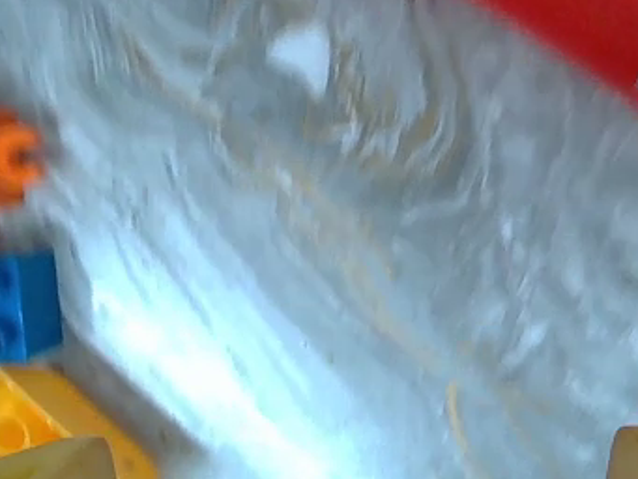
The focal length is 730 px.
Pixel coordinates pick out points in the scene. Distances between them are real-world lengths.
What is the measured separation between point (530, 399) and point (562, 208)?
0.181ft

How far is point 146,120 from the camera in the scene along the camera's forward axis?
22.7 centimetres

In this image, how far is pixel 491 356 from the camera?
0.210 m

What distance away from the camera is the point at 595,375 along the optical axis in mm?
204

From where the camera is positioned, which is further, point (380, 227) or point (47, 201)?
point (47, 201)

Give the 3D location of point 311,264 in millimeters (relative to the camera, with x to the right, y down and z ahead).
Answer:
(-2, 7, 220)

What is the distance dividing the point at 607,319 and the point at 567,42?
0.080 m

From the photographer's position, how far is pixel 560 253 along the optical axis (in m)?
0.202

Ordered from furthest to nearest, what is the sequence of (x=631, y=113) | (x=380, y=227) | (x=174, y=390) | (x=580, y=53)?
(x=174, y=390)
(x=380, y=227)
(x=631, y=113)
(x=580, y=53)

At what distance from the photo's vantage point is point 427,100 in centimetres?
20.6

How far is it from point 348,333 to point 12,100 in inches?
5.19

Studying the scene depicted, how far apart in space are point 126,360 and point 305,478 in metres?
0.068

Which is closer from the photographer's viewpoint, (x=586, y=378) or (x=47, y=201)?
(x=586, y=378)

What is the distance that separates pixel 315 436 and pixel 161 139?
0.102m

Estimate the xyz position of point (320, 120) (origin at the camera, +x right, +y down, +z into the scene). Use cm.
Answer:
(0.1, -3.5, 21.4)

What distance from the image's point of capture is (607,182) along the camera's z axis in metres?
0.197

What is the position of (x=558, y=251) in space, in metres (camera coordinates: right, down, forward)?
(0.067, 0.003, 0.202)

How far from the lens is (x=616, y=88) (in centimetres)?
16.9

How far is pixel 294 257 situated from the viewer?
0.725ft

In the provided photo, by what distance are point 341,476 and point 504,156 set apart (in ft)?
0.352

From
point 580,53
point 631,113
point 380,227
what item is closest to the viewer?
point 580,53

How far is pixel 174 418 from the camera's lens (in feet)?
0.776

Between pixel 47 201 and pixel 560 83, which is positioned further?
pixel 47 201
